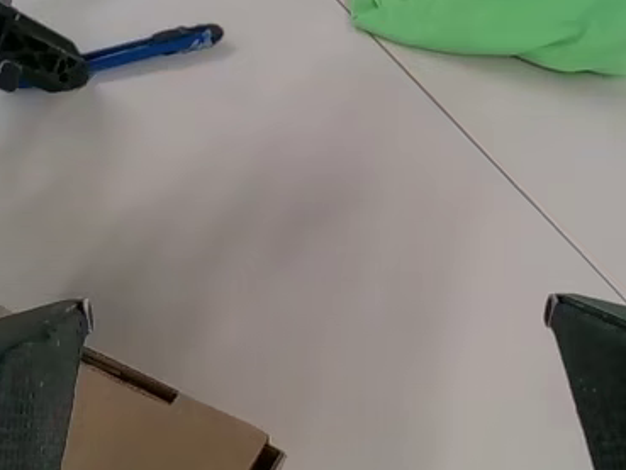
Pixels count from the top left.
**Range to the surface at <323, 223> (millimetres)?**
Approx. 314 mm.

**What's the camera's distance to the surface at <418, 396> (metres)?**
Approx. 0.256 m.

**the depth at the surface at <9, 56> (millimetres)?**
Approx. 295 mm.

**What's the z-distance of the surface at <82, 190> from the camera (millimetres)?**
Approx. 310 mm.

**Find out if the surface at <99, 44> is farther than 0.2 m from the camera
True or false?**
True.

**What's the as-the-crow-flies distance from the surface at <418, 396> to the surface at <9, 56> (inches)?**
Approx. 9.0 in.

